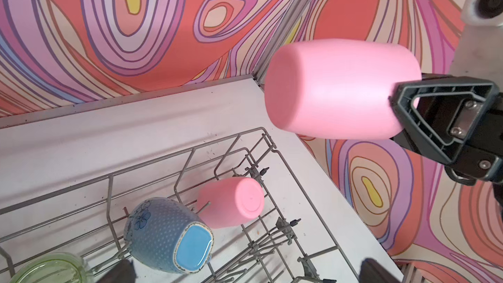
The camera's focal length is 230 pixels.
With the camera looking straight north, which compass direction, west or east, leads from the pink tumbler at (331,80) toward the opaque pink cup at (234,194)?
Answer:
west
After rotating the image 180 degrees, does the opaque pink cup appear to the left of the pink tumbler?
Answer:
no
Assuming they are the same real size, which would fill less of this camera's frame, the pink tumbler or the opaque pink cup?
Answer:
the opaque pink cup
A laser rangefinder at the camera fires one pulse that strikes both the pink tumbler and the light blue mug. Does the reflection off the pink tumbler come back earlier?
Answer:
yes
